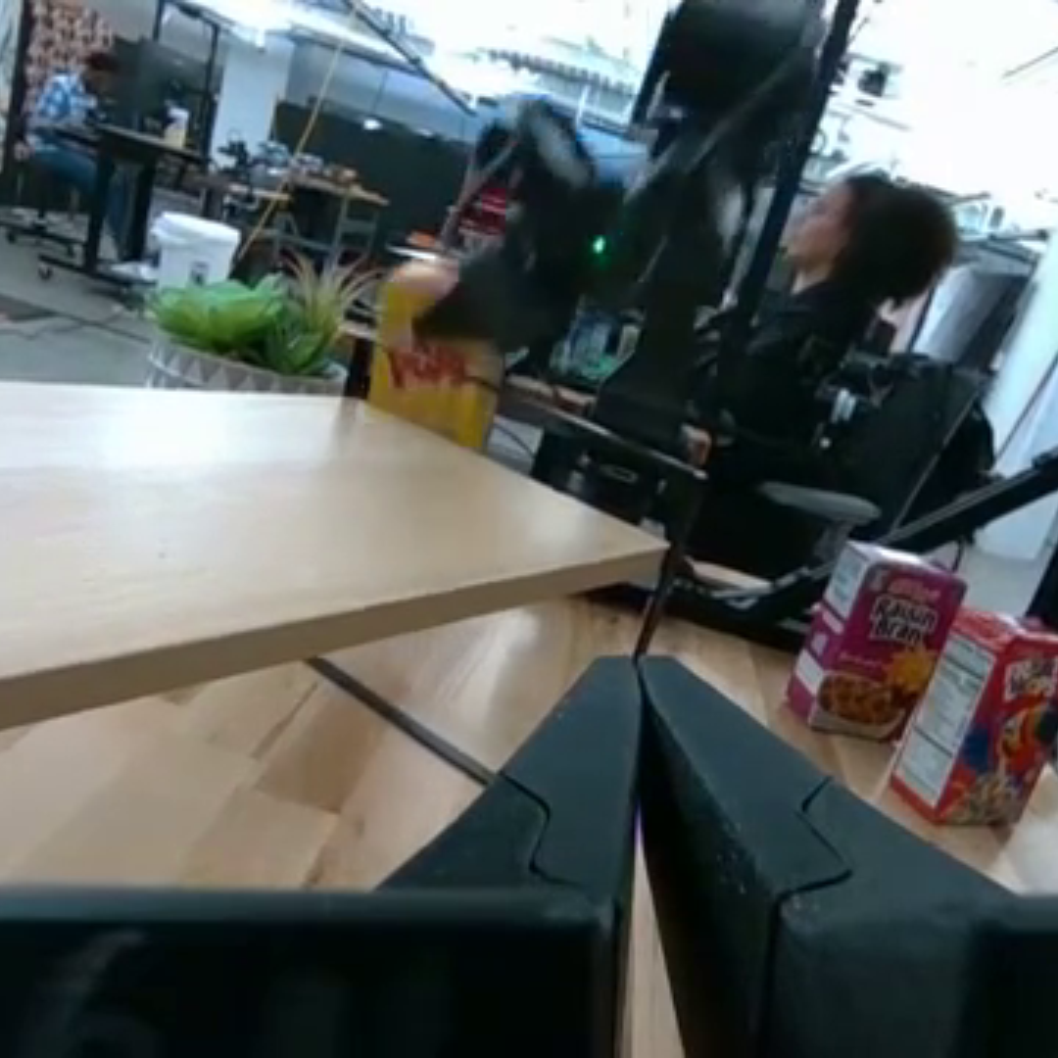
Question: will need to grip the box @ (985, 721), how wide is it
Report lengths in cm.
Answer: 8.3 cm

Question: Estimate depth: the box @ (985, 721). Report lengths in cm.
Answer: 54.3 cm

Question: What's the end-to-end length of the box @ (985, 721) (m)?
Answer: 0.124 m

